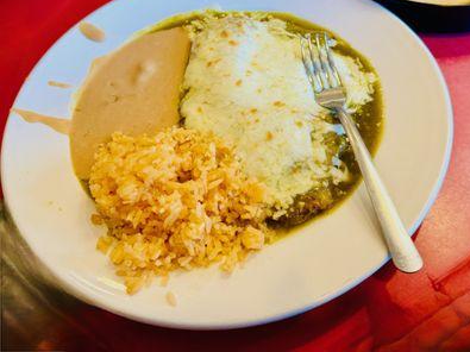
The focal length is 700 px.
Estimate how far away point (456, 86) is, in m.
0.58
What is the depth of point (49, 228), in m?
0.47
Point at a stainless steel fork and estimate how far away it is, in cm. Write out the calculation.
Location: (370, 175)
Opposite edges: (306, 37), (413, 270)
Size in pixels = sqrt((413 - 306)^2 + (270 - 37)^2) = 256 px
Physical size: about 18.2 cm
Depth = focal length * physical size / size in pixels = 700 * 18.2 / 256 = 49.8 cm
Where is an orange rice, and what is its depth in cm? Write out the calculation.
Location: (175, 203)
Opposite edges: (92, 192), (265, 218)
Size in pixels = sqrt((265 - 92)^2 + (218 - 192)^2) = 175 px
Physical size: about 11.7 cm
Depth = focal length * physical size / size in pixels = 700 * 11.7 / 175 = 46.8 cm
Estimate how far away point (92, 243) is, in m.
0.47
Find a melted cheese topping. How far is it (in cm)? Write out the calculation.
Location: (267, 102)
Opposite edges: (202, 26), (336, 181)
Size in pixels = sqrt((336 - 202)^2 + (181 - 26)^2) = 205 px
Physical size: about 15.8 cm
Depth = focal length * physical size / size in pixels = 700 * 15.8 / 205 = 54.0 cm
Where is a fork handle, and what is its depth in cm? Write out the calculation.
Location: (382, 202)
Opposite edges: (340, 108), (413, 271)
Size in pixels = sqrt((413 - 340)^2 + (271 - 108)^2) = 179 px
Physical size: about 11.4 cm
Depth = focal length * physical size / size in pixels = 700 * 11.4 / 179 = 44.6 cm
